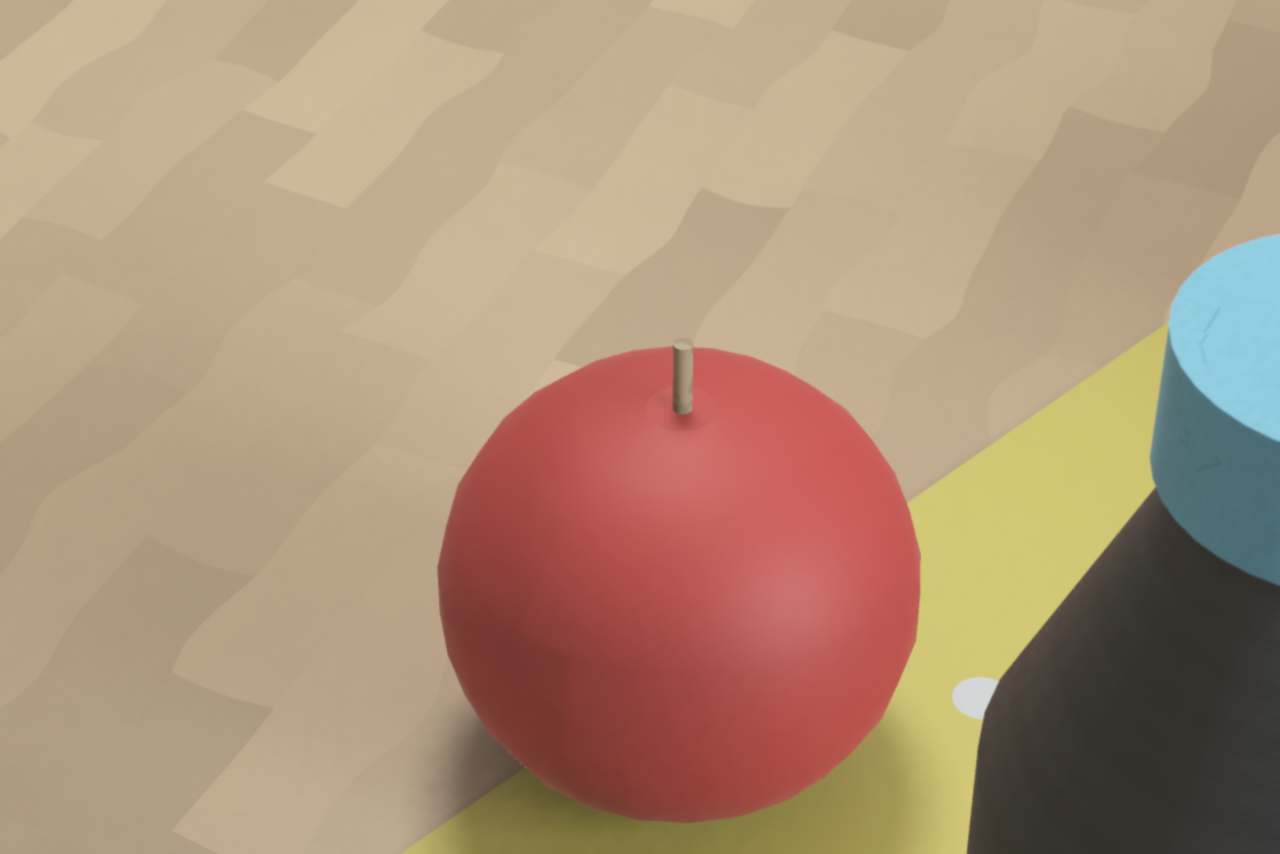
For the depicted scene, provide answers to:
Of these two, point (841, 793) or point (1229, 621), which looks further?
point (841, 793)

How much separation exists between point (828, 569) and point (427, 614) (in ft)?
0.28

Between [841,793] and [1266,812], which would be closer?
[1266,812]

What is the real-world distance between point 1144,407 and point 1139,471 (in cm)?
1.6

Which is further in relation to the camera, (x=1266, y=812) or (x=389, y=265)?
(x=389, y=265)

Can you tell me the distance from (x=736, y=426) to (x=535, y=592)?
0.108 ft

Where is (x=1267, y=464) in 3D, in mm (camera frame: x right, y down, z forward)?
(46, 3, 212)

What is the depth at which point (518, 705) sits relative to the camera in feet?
1.20

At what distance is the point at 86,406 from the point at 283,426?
32mm

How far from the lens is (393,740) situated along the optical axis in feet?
1.32

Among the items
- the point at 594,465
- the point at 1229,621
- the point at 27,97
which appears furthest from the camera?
the point at 27,97

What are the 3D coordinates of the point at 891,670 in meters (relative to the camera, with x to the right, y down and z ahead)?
(0.032, 0.031, 0.371)

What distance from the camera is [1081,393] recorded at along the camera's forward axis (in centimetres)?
46.4

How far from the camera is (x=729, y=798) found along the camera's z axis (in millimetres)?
367

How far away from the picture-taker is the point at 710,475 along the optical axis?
1.173ft

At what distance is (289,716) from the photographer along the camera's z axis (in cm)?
40.6

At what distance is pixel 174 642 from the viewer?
0.42 metres

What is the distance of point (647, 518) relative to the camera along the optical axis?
0.35 meters

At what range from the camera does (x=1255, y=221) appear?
0.50 meters

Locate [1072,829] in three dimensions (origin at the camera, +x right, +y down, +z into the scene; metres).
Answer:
(0.035, 0.033, 0.235)

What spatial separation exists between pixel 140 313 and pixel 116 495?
47mm

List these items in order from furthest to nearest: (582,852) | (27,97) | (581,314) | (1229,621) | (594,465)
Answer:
(27,97)
(581,314)
(582,852)
(594,465)
(1229,621)

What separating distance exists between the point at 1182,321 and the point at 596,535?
143 mm
